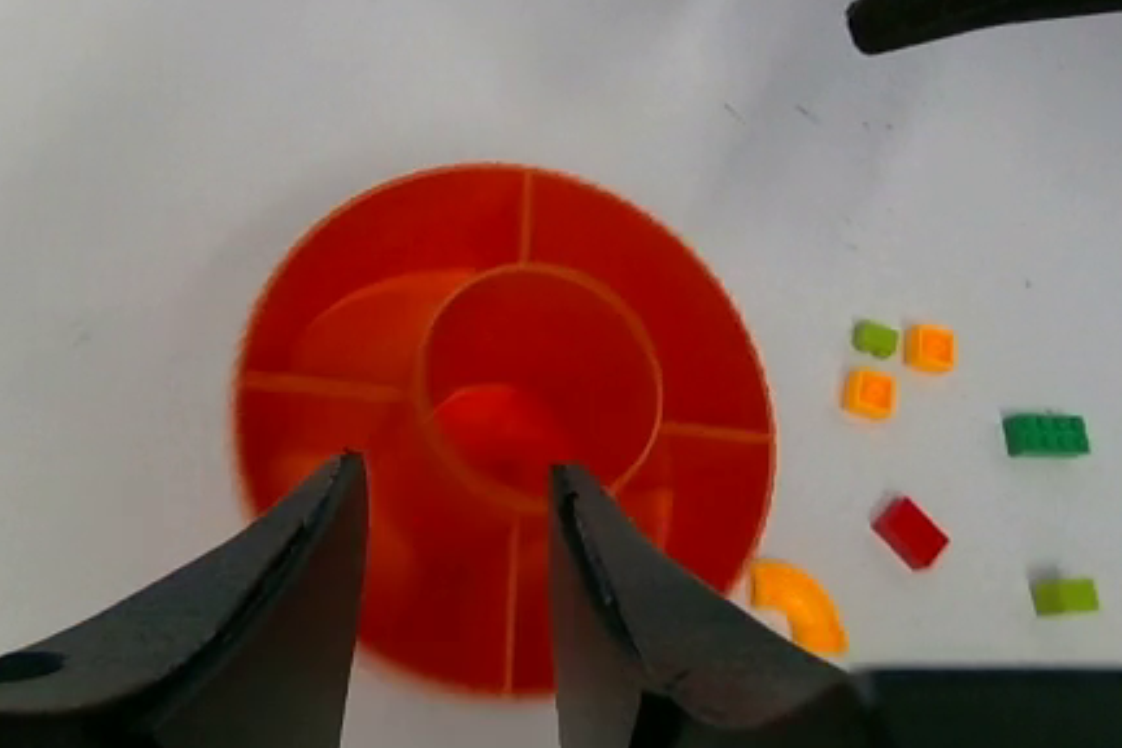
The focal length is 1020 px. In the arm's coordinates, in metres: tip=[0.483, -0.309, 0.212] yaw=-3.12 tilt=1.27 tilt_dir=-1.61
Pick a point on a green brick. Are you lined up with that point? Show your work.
Green brick: pixel (1029, 435)
Going straight down, the gripper lands at: (356, 636)
Gap right in the image ≈ 0.262 m
Gap up in the image ≈ 0.085 m
Image right, in the arm's axes = (cos(yaw), sin(yaw)) = (cos(-3.12), sin(-3.12)) = (-1.000, -0.022)
Image up, in the arm's axes = (-sin(yaw), cos(yaw)) = (0.022, -1.000)
Move = gap right × image right + gap up × image up = 0.262 × (-1.000, -0.022) + 0.085 × (0.022, -1.000) = (-0.260, -0.091) m
Goal = tip + move = (0.483, -0.309) + (-0.260, -0.091) = (0.223, -0.400) m
Distance to move = √((-0.260)² + (-0.091)²) = 0.275 m
Lined up (within 0.02 m)? 0.275 ≥ 0.02, so no
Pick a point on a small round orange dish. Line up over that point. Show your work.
Small round orange dish: pixel (481, 325)
Going straight down, the gripper lands at: (356, 636)
Gap right in the image ≈ 0.024 m
Gap up in the image ≈ 0.075 m
Image right, in the arm's axes = (cos(yaw), sin(yaw)) = (cos(-3.12), sin(-3.12)) = (-1.000, -0.022)
Image up, in the arm's axes = (-sin(yaw), cos(yaw)) = (0.022, -1.000)
Move = gap right × image right + gap up × image up = 0.024 × (-1.000, -0.022) + 0.075 × (0.022, -1.000) = (-0.022, -0.076) m
Goal = tip + move = (0.483, -0.309) + (-0.022, -0.076) = (0.461, -0.385) m
Distance to move = √((-0.022)² + (-0.076)²) = 0.079 m
Lined up already (within 0.02 m)? 0.079 ≥ 0.02, so no
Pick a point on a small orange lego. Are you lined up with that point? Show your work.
Small orange lego: pixel (868, 396)
Going straight down, the gripper lands at: (356, 636)
Gap right in the image ≈ 0.193 m
Gap up in the image ≈ 0.097 m
Image right, in the arm's axes = (cos(yaw), sin(yaw)) = (cos(-3.12), sin(-3.12)) = (-1.000, -0.022)
Image up, in the arm's axes = (-sin(yaw), cos(yaw)) = (0.022, -1.000)
Move = gap right × image right + gap up × image up = 0.193 × (-1.000, -0.022) + 0.097 × (0.022, -1.000) = (-0.191, -0.101) m
Goal = tip + move = (0.483, -0.309) + (-0.191, -0.101) = (0.292, -0.410) m
Distance to move = √((-0.191)² + (-0.101)²) = 0.216 m
Lined up (within 0.02 m)? 0.216 ≥ 0.02, so no
